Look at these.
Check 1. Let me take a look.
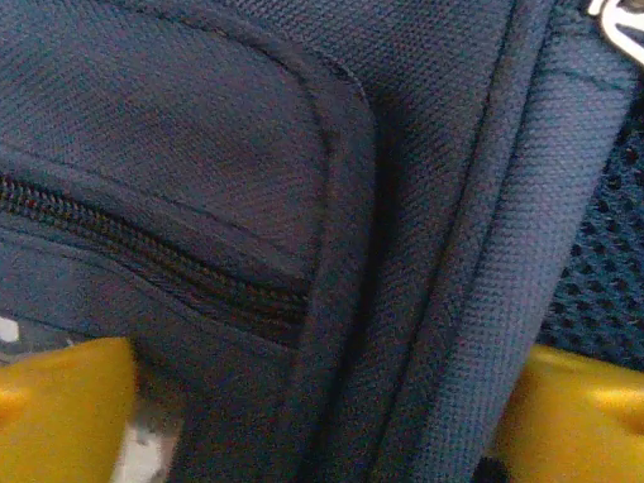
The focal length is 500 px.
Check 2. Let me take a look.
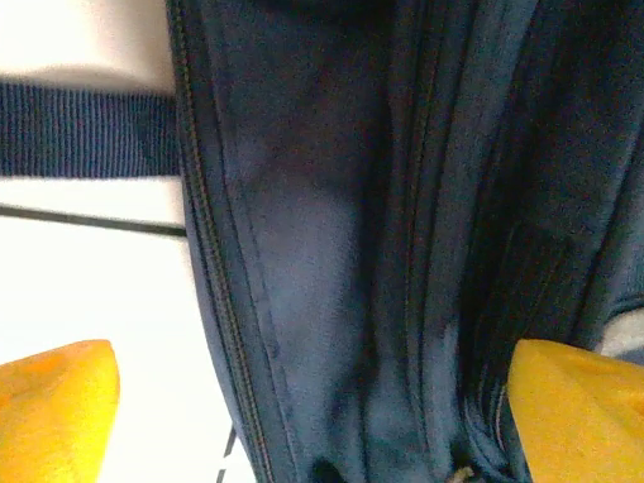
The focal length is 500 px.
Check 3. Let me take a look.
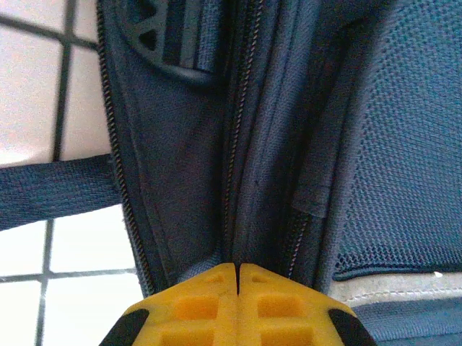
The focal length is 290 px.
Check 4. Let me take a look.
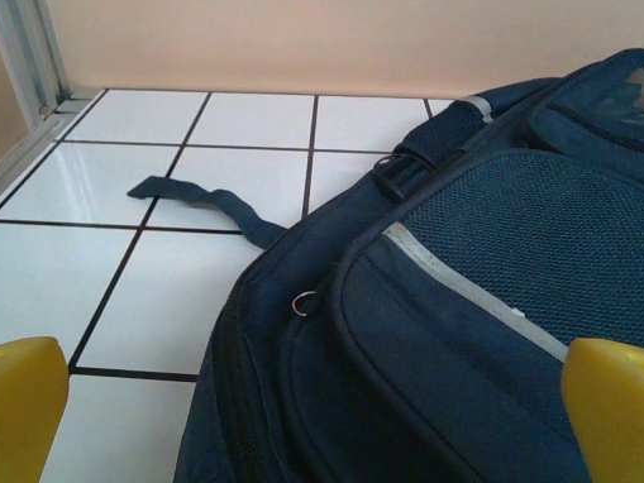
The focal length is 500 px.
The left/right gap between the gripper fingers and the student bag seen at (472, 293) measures two inches to the right.
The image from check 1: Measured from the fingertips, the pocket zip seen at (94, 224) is two inches away.
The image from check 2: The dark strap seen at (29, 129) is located three inches from the end effector's fingertips.
